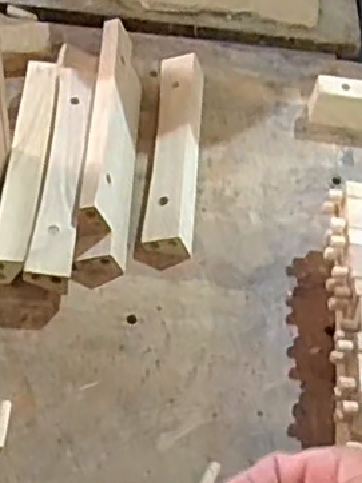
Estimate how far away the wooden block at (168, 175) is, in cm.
79.5
